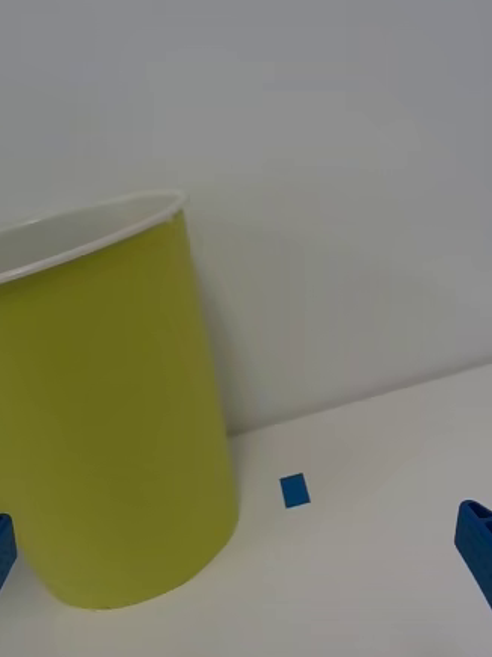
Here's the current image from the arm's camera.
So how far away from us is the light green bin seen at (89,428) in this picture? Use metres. about 0.322m
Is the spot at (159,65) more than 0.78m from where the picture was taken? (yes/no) no
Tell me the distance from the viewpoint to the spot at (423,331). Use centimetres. about 53.6cm
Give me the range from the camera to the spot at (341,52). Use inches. about 17.2in
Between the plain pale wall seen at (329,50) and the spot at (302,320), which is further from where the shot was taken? the spot at (302,320)
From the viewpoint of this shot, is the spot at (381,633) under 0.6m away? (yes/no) yes
